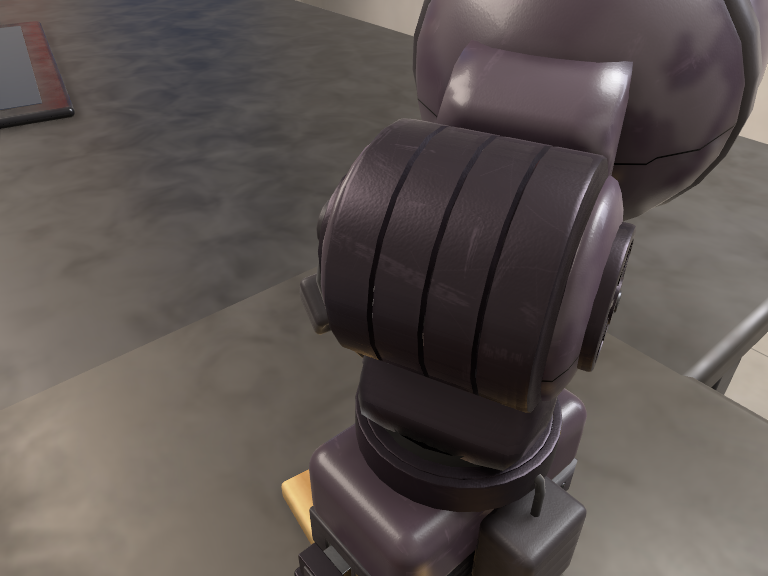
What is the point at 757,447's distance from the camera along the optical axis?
384 mm

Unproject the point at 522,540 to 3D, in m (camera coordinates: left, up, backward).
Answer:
(-0.043, -0.079, -0.194)

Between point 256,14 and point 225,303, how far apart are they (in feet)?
3.169

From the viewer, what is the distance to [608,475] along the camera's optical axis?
368mm

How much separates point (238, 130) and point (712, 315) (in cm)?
57.8

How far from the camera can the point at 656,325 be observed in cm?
47.8

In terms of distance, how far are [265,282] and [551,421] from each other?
35.9 centimetres

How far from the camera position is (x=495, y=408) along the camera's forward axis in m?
0.179

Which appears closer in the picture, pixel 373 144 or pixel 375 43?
pixel 373 144

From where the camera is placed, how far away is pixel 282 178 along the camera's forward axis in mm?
677

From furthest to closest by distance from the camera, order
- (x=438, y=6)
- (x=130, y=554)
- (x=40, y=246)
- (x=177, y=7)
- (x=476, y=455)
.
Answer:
(x=177, y=7) > (x=40, y=246) > (x=130, y=554) > (x=438, y=6) > (x=476, y=455)

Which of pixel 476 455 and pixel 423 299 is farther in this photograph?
pixel 476 455

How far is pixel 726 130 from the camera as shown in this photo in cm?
20.0

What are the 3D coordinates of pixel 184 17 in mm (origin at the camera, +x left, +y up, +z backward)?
(402, 546, -1246)

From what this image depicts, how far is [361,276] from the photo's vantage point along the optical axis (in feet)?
0.497

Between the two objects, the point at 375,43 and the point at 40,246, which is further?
the point at 375,43

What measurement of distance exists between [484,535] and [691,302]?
37.7cm

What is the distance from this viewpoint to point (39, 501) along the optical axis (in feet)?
1.159

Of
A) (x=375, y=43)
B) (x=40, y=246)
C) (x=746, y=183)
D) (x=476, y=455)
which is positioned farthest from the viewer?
(x=375, y=43)

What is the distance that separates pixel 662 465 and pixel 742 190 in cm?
41.1

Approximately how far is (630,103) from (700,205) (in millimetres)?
513

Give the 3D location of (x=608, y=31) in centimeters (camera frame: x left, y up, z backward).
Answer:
(-6.4, 7.3, -17.7)

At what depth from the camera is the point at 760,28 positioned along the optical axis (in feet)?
0.640
